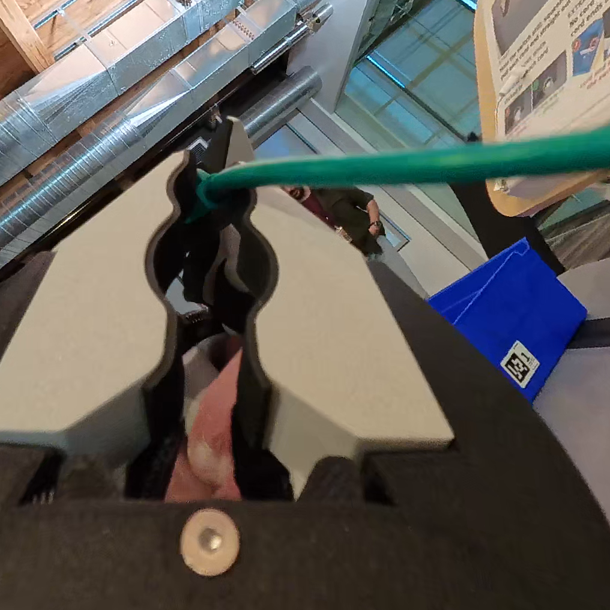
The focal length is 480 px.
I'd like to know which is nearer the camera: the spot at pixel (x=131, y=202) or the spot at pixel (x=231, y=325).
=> The spot at pixel (x=131, y=202)
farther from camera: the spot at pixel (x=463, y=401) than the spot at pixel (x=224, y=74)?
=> No
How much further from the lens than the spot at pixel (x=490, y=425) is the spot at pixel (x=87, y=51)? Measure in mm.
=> ~2530 millimetres
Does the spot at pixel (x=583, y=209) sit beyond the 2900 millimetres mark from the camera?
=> Yes
